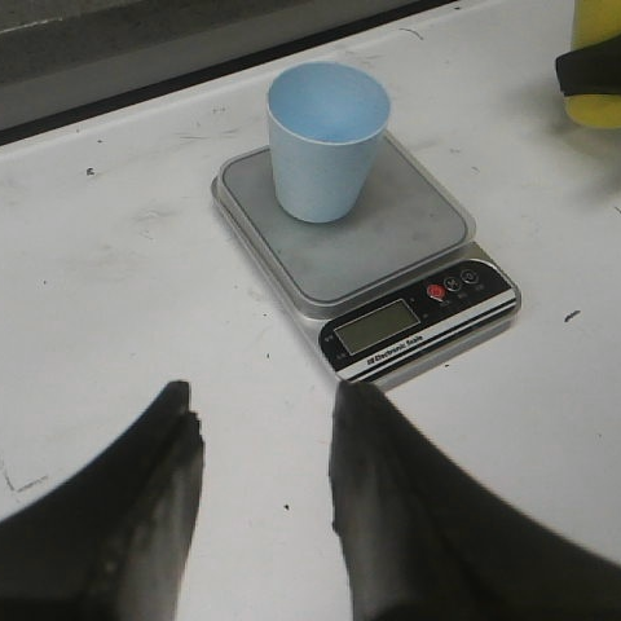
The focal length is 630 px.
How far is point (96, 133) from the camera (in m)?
0.533
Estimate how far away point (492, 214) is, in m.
0.498
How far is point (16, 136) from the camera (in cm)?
52.4
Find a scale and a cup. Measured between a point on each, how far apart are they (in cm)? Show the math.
Scale: pixel (390, 287), depth ≈ 42.0 cm
Cup: pixel (329, 110), depth ≈ 42.1 cm
Offset across the image ≈ 12.4 cm
Depth offset = 42.1 - 42.0 = 0.1 cm
Distance = √(offset across the image² + depth offset²) = √(12.4² + 0.1²) = 12.4 cm
